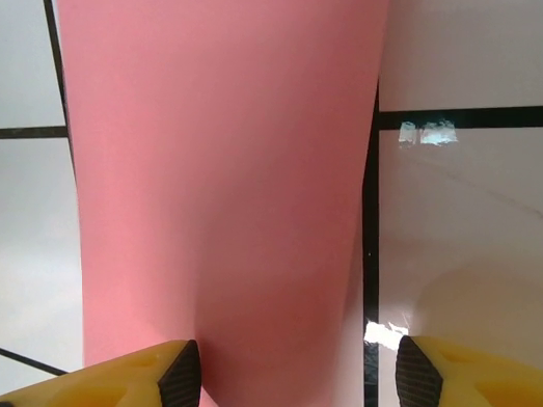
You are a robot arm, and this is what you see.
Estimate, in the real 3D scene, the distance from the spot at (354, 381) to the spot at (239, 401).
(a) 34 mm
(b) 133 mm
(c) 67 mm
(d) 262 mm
(a)
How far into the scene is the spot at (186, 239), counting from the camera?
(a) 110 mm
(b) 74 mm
(a)
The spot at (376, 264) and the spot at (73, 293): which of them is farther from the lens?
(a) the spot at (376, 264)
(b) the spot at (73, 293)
(b)
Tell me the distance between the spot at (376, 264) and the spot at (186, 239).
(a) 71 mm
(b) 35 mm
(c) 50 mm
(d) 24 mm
(c)
